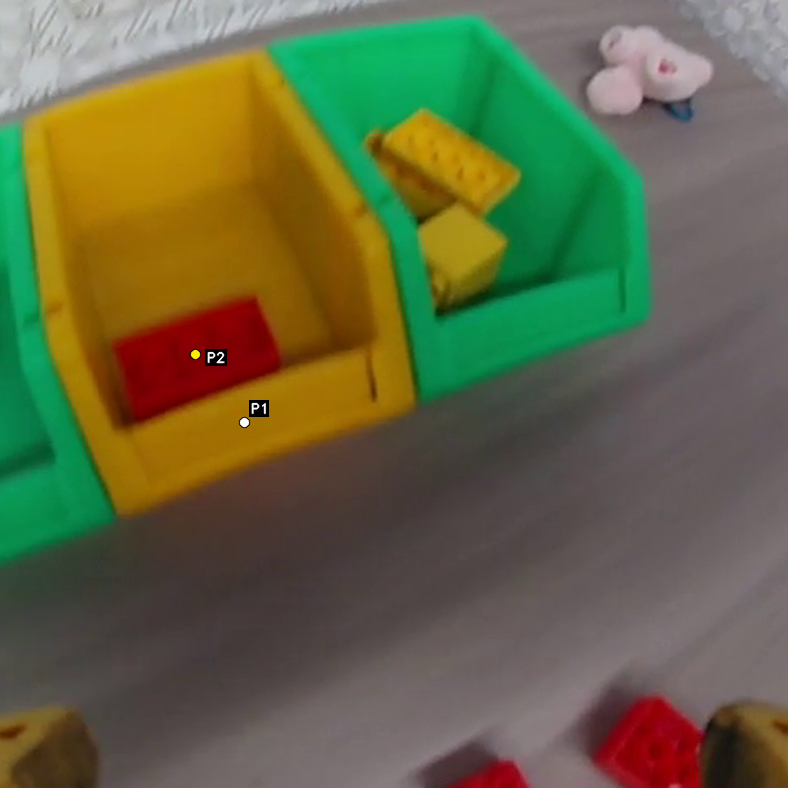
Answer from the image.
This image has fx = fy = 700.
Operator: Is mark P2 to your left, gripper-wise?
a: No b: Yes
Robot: b
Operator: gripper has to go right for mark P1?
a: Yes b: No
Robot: b
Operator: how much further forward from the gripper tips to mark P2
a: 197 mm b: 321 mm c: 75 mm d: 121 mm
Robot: a
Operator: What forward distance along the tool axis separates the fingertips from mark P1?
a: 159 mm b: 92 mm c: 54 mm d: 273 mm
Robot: a
